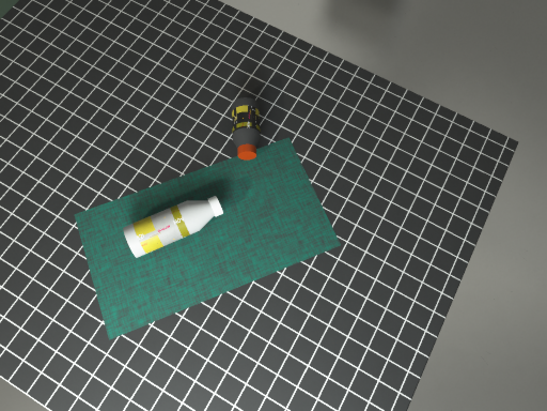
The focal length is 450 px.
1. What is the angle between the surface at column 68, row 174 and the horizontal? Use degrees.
0°
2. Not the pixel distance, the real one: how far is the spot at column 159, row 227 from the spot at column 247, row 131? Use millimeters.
204 mm
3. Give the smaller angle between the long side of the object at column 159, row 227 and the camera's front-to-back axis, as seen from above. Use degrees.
61°
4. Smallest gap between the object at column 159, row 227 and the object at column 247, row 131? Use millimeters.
78 mm
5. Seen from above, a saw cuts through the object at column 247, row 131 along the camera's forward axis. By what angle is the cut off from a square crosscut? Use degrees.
87°
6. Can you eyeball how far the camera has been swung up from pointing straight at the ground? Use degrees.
21°
